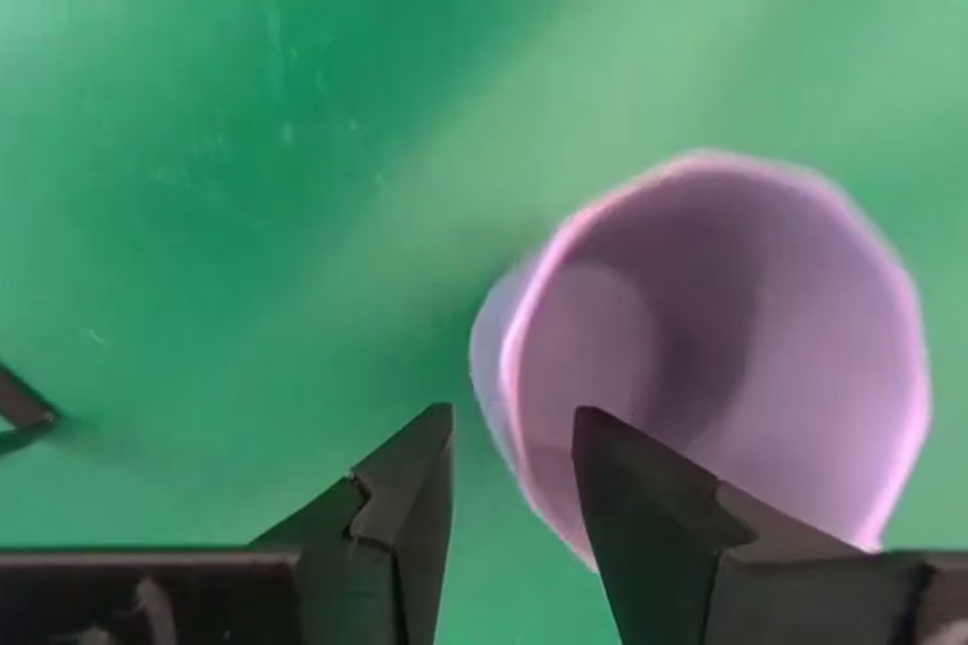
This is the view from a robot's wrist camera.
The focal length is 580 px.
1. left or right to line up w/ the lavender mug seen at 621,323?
right
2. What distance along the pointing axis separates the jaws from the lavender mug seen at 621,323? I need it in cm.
11.0 cm
